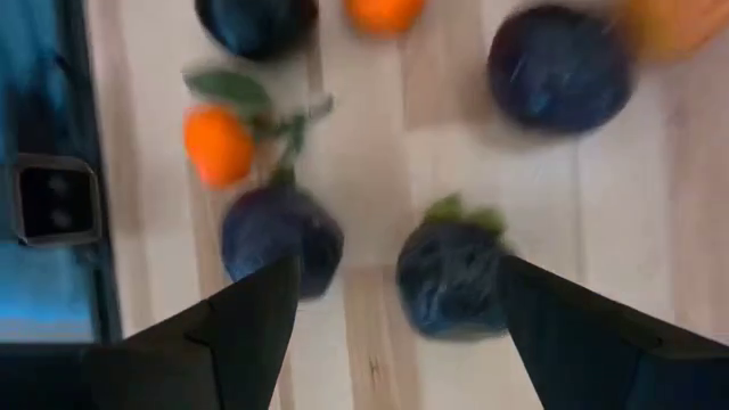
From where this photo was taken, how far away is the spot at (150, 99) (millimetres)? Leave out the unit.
217
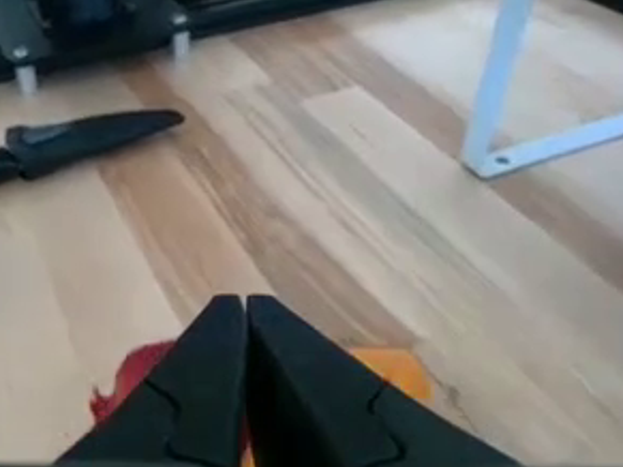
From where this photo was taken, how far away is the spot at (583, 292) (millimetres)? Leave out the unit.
318
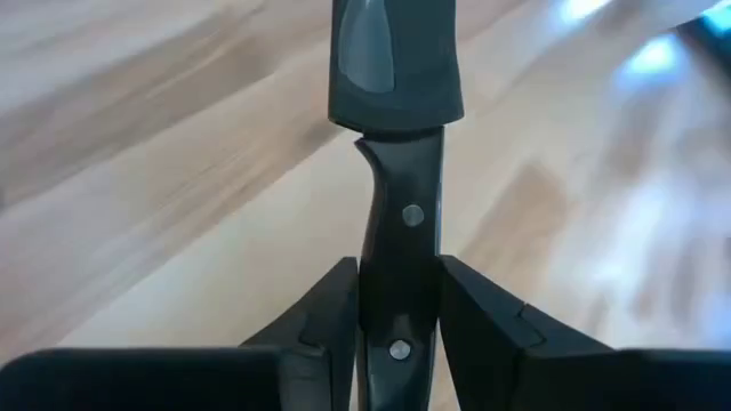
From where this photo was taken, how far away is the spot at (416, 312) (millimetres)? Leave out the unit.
93
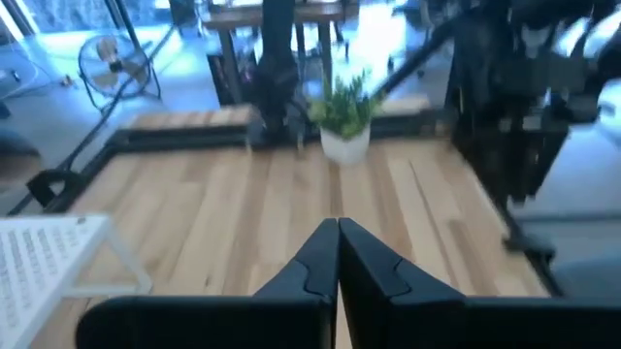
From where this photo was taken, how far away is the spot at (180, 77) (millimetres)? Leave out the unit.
3329
